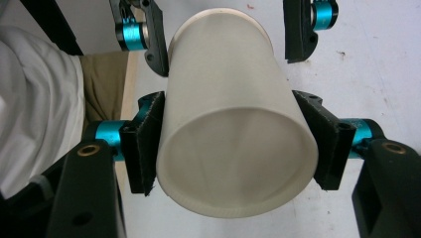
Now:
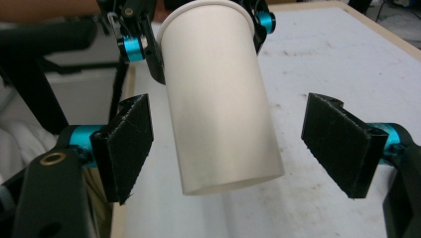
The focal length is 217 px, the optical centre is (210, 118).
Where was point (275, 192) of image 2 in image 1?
hidden
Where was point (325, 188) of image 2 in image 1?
hidden
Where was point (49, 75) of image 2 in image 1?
out of view
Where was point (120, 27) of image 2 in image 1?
moved
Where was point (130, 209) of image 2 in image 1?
hidden
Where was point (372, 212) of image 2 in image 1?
hidden
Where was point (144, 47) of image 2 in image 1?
moved
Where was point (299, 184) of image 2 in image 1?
hidden
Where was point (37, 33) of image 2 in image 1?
out of view
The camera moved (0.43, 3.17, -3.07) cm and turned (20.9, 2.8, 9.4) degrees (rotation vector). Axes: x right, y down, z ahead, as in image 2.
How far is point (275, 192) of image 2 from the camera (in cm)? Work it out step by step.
Same point in image 1: hidden, so can't triangulate
Depth by eye ≈ 22.8 cm
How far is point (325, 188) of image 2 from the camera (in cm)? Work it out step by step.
Same point in image 1: hidden, so can't triangulate
Depth by eye ≈ 23.0 cm
